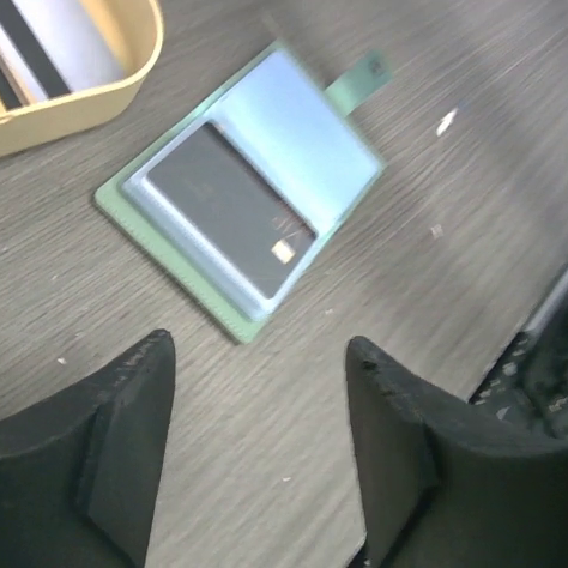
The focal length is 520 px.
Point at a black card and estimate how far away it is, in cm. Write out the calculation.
Position in the image: (230, 210)
Opposite edges: (176, 149), (294, 267)
Apparent size = √((294 − 176)² + (267 − 149)²) = 167 px
True size ≈ 8.4 cm
Depth = focal length × true size / apparent size = 520 × 8.4 / 167 = 26.2 cm
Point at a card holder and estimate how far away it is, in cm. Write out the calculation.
Position in the image: (320, 127)
Opposite edges: (204, 100), (337, 228)
Apparent size = √((337 − 204)² + (228 − 100)²) = 185 px
True size ≈ 10.2 cm
Depth = focal length × true size / apparent size = 520 × 10.2 / 185 = 28.7 cm
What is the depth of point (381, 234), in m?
0.33
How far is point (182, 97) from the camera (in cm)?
27.7
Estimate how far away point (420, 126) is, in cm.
36.6
